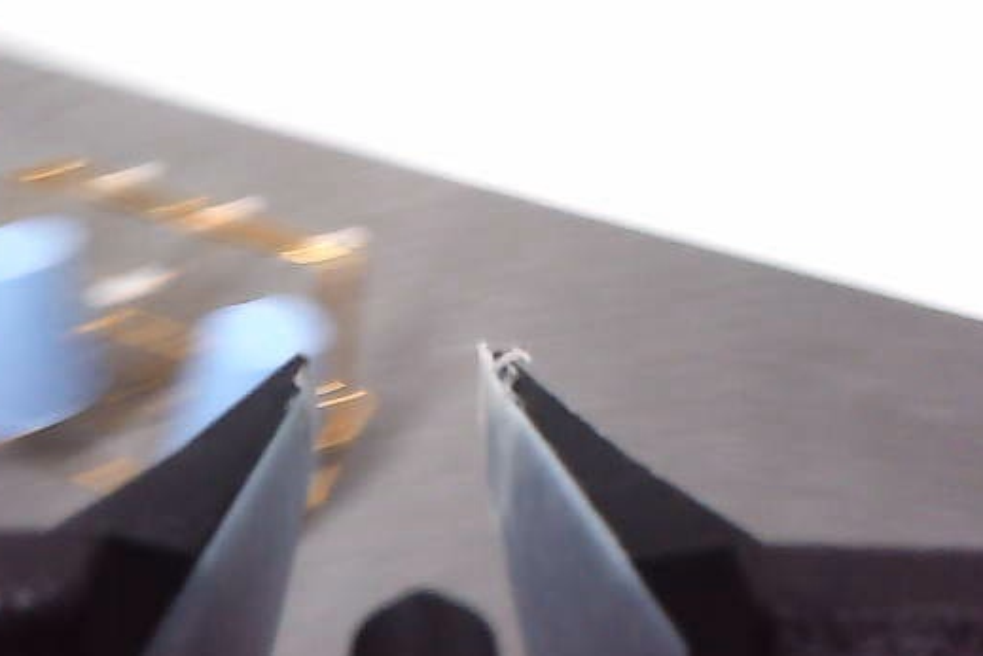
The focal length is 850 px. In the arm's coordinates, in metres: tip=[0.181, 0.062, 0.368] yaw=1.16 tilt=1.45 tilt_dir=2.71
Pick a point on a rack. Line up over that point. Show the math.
Rack: pixel (199, 222)
Where the gripper would land: (368, 601)
Offset right in the image ≈ -0.102 m
Offset up in the image ≈ 0.343 m
Image right, in the arm's axes = (cos(yaw), sin(yaw)) = (cos(1.16), sin(1.16)) = (0.399, 0.917)
Image up, in the arm's axes = (-sin(yaw), cos(yaw)) = (-0.917, 0.399)
Move = offset right × image right + offset up × image up = -0.102 × (0.399, 0.917) + 0.343 × (-0.917, 0.399) = (-0.355, 0.043) m
Goal = tip + move = (0.181, 0.062) + (-0.355, 0.043) = (-0.174, 0.105) m
Distance to move = √((-0.355)² + 0.043²) = 0.358 m
Lined up before moving (within 0.02 m)? 0.358 ≥ 0.02, so no
